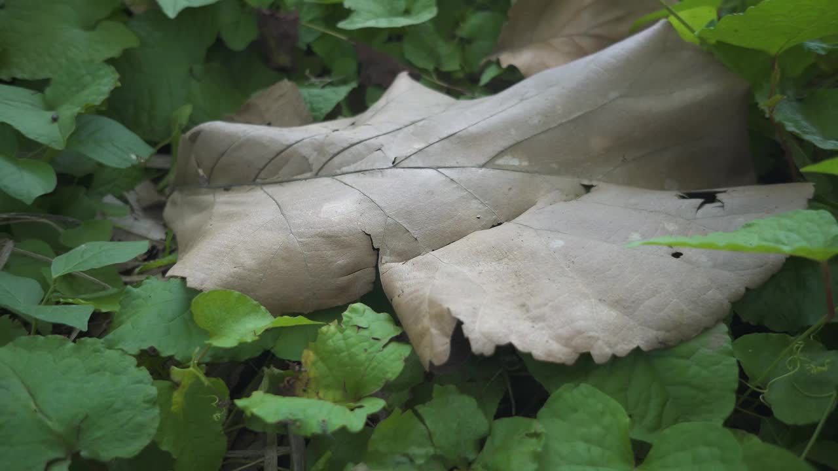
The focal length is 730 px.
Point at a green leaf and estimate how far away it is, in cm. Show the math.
Position in the image: (660, 382)
Opposite edges: (541, 382), (736, 381)
Size in pixels = sqrt((736 - 541)^2 + (382 - 381)^2) = 195 px
Real size ≈ 6.4 cm
Distance from the camera = focal length * real size / size in pixels = 730 * 6.4 / 195 = 24.0 cm
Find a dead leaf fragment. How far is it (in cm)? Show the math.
Position in the image: (482, 184)
Opposite edges: (170, 224), (808, 188)
Size in pixels = sqrt((808 - 170)^2 + (224 - 188)^2) = 639 px
Real size ≈ 25.3 cm
Distance from the camera = focal length * real size / size in pixels = 730 * 25.3 / 639 = 28.9 cm
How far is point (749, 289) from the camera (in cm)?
25.3
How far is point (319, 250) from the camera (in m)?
0.276
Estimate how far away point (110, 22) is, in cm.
37.0
